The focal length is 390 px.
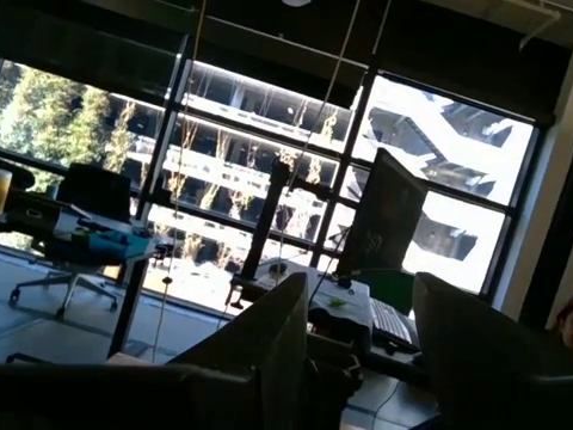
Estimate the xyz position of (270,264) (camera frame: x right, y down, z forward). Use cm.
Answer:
(-5.7, 18.6, 146.2)

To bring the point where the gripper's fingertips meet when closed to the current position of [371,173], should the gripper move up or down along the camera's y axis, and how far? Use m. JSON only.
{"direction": "up", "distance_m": 0.131}

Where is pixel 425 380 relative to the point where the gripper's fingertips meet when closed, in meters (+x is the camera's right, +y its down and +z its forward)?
(0.396, 0.476, 1.007)

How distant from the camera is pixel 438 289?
89 mm

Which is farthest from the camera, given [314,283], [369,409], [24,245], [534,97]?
[24,245]

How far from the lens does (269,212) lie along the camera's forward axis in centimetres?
126.8

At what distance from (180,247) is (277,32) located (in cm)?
200.2

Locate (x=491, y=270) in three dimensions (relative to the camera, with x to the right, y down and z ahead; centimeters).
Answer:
(187.2, 50.8, 335.6)

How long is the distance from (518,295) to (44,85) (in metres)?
4.320

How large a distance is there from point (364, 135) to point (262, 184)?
100.1cm

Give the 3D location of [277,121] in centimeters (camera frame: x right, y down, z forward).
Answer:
(-6.9, -80.8, 337.0)

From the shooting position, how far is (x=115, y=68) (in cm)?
332.8

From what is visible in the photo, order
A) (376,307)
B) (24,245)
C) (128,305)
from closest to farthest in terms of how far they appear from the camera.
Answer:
(376,307) → (128,305) → (24,245)

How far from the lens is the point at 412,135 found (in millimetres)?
3353

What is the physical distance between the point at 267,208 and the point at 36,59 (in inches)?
123.32

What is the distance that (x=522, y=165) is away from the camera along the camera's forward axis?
129.18 inches

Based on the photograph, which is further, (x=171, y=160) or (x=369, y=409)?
(x=171, y=160)

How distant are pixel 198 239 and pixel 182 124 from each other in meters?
0.995

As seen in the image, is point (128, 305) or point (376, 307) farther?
point (128, 305)

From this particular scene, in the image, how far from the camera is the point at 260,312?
0.256 feet

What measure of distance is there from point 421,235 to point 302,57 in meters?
1.879

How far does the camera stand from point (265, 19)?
3226 millimetres

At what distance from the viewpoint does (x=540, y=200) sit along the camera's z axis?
2.989 m

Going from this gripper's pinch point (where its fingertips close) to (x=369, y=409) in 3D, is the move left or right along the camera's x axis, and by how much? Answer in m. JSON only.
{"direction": "right", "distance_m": 0.550}

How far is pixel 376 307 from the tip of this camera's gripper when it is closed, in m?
1.516

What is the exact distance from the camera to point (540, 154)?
10.263ft

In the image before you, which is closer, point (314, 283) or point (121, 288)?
point (314, 283)
